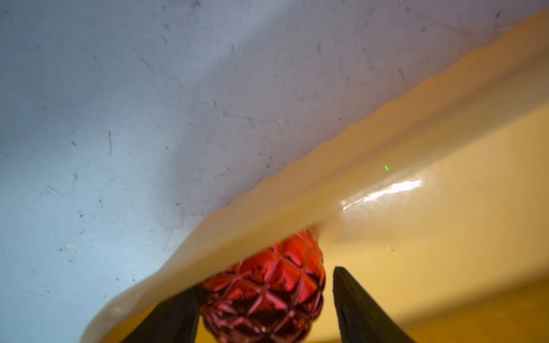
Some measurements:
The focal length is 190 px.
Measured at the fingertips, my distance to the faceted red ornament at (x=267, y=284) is two centimetres.
